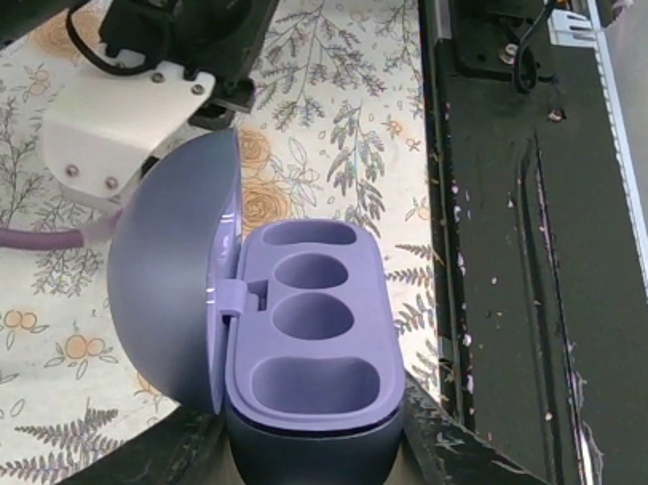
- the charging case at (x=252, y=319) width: 5.7 centimeters.
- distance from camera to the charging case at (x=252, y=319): 11.1 centimeters.
